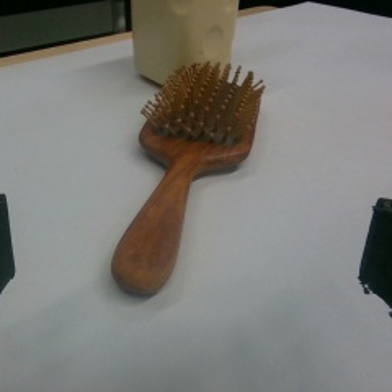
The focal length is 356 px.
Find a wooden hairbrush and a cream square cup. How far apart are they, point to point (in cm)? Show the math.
Wooden hairbrush: at (183, 164), depth ≈ 23.1 cm
Cream square cup: at (183, 36), depth ≈ 31.6 cm
Gap in the image plane ≈ 12.2 cm
Depth gap = 31.6 − 23.1 = 8.5 cm
Total distance = √(gap in the image plane² + depth gap²) = √(12.2² + 8.5²) = 14.9 cm
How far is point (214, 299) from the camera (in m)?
0.17
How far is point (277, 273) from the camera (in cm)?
18.5
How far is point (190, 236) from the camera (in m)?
0.21
